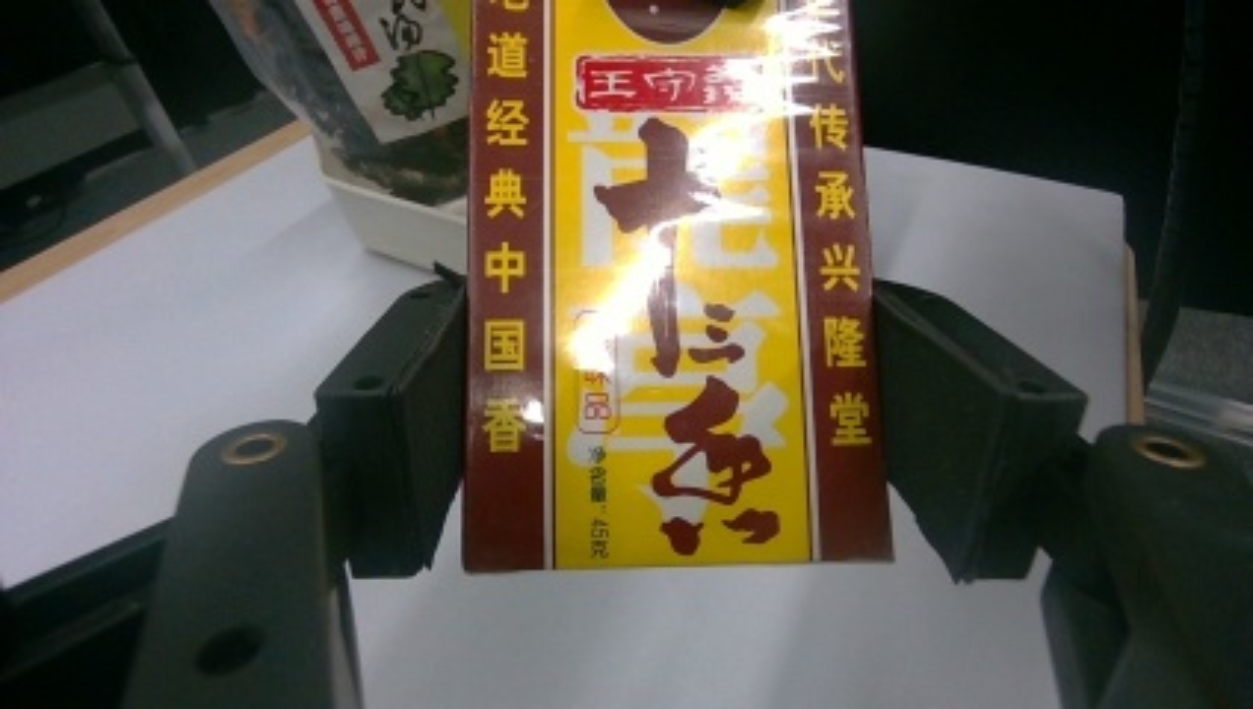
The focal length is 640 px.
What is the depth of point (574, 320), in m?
0.08
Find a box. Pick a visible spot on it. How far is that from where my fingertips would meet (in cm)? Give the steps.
Where the fingertips would meet: pixel (654, 327), depth ≈ 10.8 cm
Box: pixel (675, 441), depth ≈ 8.1 cm
Ahead = object depth - fingertip depth = 8.1 - 10.8 = -2.7 cm
Right of the fingertips ≈ 0.1 cm
Down from the fingertips ≈ 1.6 cm
Distance = √(ahead² + right² + down²) = √((-2.7)² + 0.1² + 1.6²) = 3.1 cm
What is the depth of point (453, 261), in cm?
30.7
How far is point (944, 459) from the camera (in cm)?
7.1
